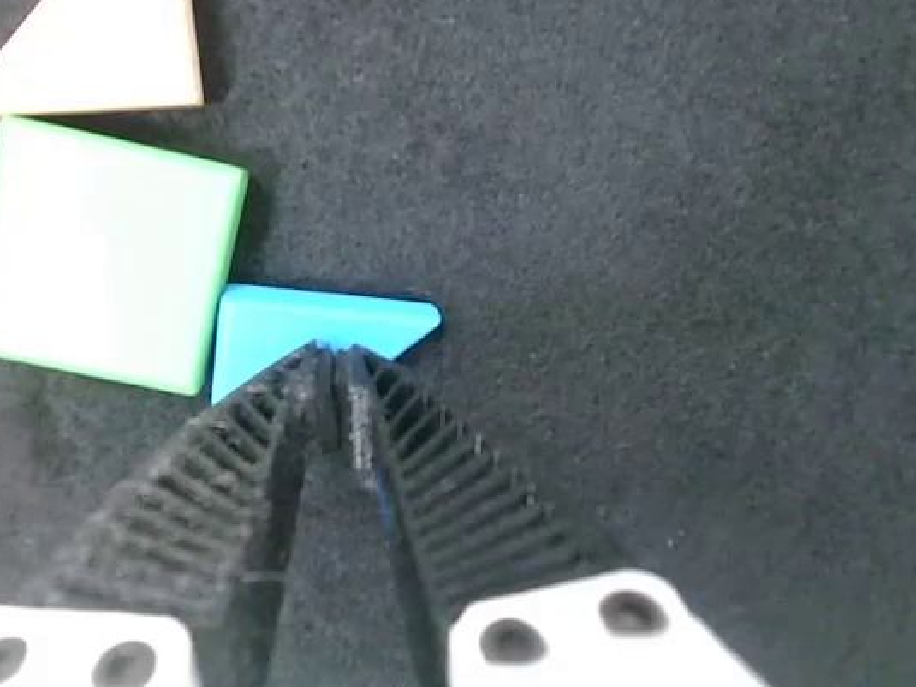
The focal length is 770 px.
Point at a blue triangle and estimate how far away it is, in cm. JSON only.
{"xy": [264, 322], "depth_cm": 11.7}
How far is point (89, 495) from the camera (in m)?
0.129
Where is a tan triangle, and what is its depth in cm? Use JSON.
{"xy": [105, 43], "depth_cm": 11.5}
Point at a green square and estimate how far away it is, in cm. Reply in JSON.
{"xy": [108, 233], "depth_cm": 11.4}
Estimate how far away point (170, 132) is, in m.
0.122
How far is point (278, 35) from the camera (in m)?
0.120
